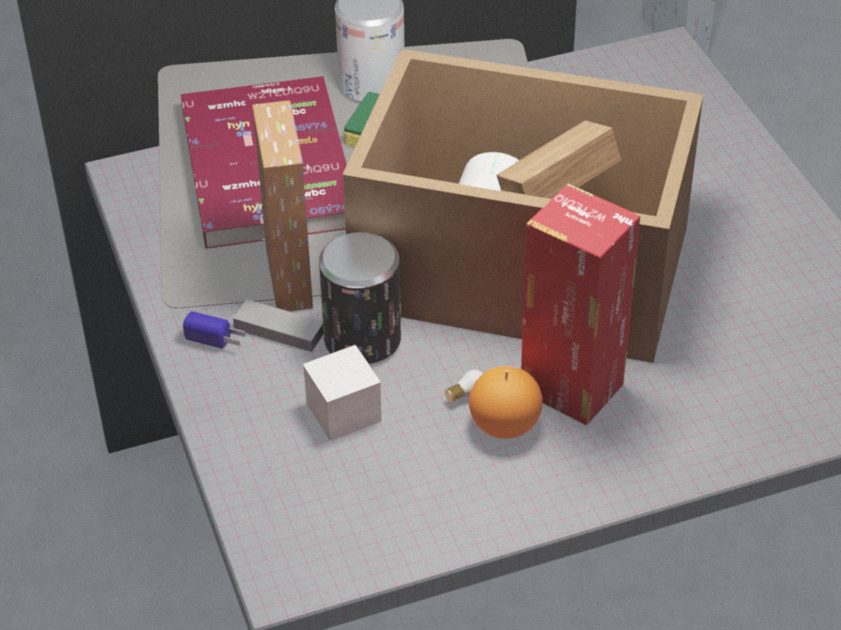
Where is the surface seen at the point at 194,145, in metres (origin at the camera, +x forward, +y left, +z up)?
(1.897, 0.240, 0.180)

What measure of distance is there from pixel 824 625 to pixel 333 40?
1.037m

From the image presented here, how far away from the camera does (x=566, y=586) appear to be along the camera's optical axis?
2503 mm

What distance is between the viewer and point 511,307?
1691mm

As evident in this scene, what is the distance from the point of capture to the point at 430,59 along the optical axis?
1.755 metres

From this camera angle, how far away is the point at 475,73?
1.749m

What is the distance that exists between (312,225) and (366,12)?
25.8 cm

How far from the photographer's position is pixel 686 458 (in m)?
1.608

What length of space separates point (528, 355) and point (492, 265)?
95 mm

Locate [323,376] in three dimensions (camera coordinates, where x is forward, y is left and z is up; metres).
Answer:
(1.613, 0.088, -0.055)

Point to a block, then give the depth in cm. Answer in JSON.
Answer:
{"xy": [563, 162], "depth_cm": 167.3}

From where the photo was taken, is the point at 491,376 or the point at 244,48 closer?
the point at 491,376

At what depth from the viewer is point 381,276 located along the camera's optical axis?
63.92 inches

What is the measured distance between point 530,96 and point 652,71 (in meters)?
0.319

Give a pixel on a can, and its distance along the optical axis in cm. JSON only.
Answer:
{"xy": [361, 295], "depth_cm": 162.6}

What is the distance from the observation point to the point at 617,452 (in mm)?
1613

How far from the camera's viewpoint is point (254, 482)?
1592mm

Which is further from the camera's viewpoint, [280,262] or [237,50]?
[237,50]

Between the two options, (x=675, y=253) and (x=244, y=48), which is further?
(x=244, y=48)
